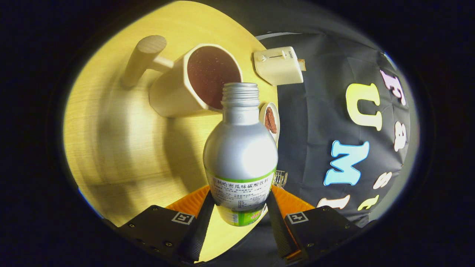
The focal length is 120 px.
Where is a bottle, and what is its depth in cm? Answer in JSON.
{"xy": [240, 155], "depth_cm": 7.7}
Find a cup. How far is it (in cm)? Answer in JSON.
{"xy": [178, 93], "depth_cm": 8.6}
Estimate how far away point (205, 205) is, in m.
0.092
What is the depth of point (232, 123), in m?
0.084
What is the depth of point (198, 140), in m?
0.204
